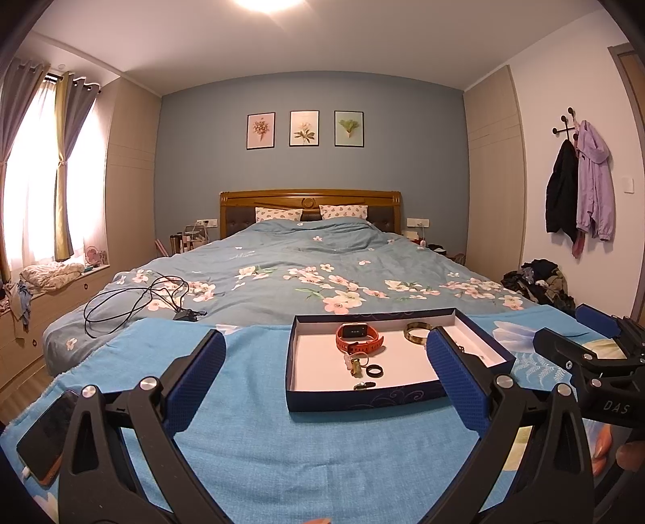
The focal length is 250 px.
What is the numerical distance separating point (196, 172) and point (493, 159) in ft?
10.047

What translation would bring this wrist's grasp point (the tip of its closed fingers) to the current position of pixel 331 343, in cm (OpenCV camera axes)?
(1.0, 9.5, 24.3)

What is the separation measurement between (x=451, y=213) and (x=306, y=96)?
1.984 metres

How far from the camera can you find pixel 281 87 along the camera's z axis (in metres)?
2.138

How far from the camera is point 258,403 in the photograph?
23.6cm

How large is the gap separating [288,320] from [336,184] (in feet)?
6.592

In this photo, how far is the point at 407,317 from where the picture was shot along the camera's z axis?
1.354 feet

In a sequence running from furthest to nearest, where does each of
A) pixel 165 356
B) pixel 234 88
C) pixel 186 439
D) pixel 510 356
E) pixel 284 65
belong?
pixel 234 88 > pixel 284 65 > pixel 165 356 > pixel 510 356 > pixel 186 439

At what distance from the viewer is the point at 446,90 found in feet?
6.967

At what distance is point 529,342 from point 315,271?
2.552 ft

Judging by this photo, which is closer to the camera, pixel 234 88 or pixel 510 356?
pixel 510 356

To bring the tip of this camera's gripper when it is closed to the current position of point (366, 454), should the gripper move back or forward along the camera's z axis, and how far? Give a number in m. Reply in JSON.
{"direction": "forward", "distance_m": 0.041}

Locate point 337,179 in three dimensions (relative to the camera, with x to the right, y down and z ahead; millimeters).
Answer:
(119, -786, 2359)

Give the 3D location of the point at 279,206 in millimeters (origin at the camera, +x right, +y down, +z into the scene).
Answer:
(-442, -509, 2307)

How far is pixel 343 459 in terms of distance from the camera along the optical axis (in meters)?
0.167

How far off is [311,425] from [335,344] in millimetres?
166

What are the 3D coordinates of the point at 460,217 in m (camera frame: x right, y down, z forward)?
(1.505, -0.472, 2.445)

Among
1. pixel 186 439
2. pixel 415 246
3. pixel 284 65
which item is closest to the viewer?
pixel 186 439

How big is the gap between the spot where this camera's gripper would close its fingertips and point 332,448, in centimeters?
14.9

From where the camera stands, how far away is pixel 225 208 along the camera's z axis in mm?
2324

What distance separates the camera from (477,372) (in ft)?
0.226

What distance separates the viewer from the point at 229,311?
23.36 inches

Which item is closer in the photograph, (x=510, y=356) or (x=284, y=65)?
(x=510, y=356)

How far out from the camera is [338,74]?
2113 millimetres

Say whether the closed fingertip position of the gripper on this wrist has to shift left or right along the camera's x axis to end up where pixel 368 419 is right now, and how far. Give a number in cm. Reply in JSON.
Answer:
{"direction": "right", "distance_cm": 4.5}

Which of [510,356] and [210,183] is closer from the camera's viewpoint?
[510,356]

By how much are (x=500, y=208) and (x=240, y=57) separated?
286.7 cm
